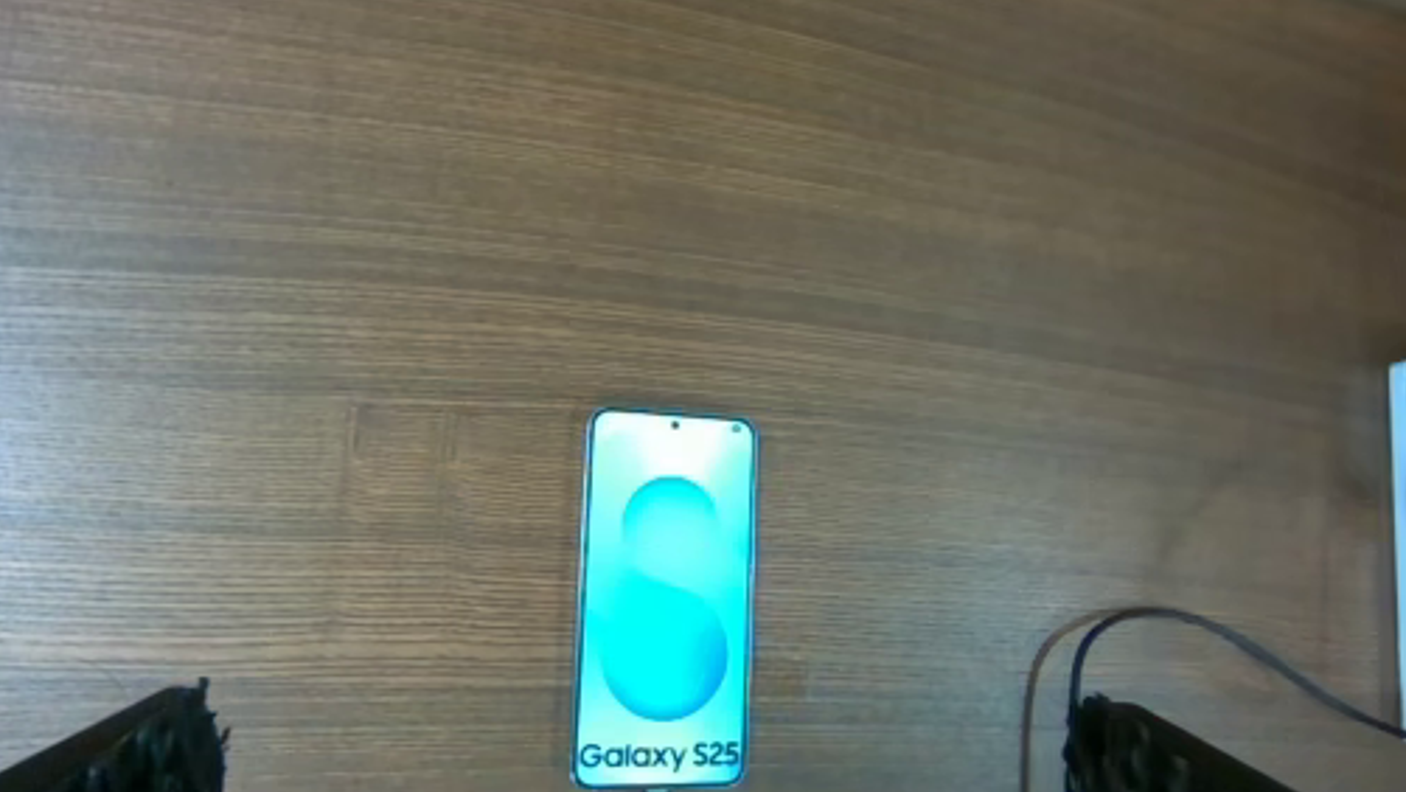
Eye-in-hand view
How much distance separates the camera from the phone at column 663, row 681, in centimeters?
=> roughly 35.6 cm
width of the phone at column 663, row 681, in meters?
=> roughly 0.069 m
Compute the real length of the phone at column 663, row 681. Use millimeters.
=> roughly 144 mm
